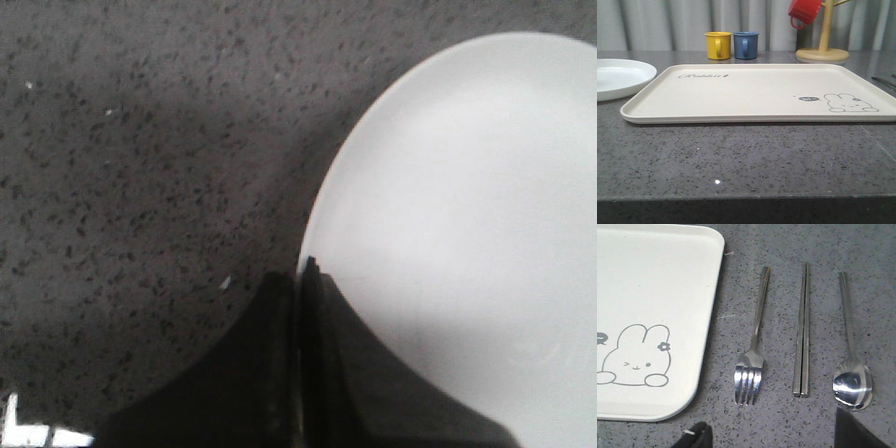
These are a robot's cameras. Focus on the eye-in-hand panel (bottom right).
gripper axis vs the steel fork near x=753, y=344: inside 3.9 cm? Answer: Yes
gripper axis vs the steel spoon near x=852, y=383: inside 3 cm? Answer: No
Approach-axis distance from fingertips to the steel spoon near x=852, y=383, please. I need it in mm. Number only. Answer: 147
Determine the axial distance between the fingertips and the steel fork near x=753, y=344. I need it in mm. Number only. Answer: 179
